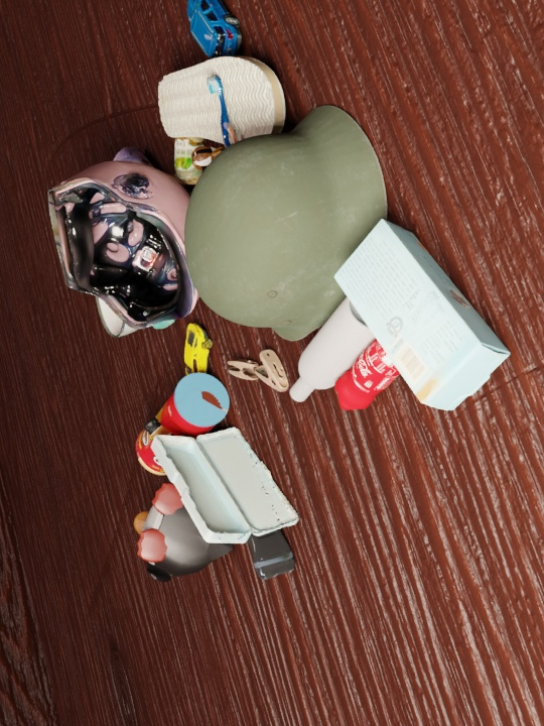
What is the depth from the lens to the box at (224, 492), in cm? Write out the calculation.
Edge pixels: (178, 435), (243, 543)
Actual size parallel to the image plane ≈ 16.6 cm
Apparent size = √((243 - 178)² + (543 - 435)²) = 126 px
Focal length ≈ 920 px
Distance from the camera = focal length × actual size / apparent size = 920 × 16.6 / 126 = 121.2 cm
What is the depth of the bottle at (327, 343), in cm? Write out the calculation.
Edge pixels: (360, 318), (292, 399)
Actual size parallel to the image plane ≈ 11.4 cm
Apparent size = √((360 - 292)² + (399 - 318)²) = 106 px
Distance from the camera = focal length × actual size / apparent size = 920 × 11.4 / 106 = 98.9 cm
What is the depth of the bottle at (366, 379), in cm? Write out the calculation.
Edge pixels: (339, 404), (387, 357)
Actual size parallel to the image plane ≈ 6.8 cm
Apparent size = √((387 - 339)² + (404 - 357)²) = 67 px
Distance from the camera = focal length × actual size / apparent size = 920 × 6.8 / 67 = 93.4 cm
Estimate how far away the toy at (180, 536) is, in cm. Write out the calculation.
Edge pixels: (160, 486), (227, 553)
Actual size parallel to the image plane ≈ 14.9 cm
Apparent size = √((227 - 160)² + (553 - 486)²) = 95 px
Distance from the camera = focal length × actual size / apparent size = 920 × 14.9 / 95 = 144.3 cm
